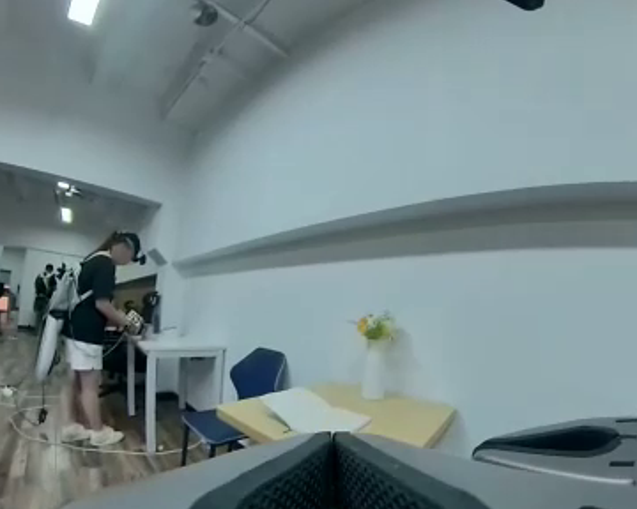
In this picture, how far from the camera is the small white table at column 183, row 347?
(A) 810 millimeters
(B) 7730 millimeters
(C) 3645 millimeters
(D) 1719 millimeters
(D)
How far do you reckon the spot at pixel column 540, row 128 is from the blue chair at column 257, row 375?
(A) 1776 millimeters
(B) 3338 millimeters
(A)
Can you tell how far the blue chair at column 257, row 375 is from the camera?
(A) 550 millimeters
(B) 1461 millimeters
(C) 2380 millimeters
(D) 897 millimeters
(B)
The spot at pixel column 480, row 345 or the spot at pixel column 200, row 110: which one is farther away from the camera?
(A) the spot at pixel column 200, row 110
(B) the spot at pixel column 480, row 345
(A)
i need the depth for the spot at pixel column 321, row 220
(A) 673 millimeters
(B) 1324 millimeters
(B)
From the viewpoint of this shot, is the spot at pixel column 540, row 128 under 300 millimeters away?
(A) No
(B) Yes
(A)
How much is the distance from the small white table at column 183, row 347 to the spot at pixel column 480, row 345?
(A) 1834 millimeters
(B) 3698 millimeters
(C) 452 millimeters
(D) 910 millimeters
(A)
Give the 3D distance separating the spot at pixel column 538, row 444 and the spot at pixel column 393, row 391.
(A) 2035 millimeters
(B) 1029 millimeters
(B)
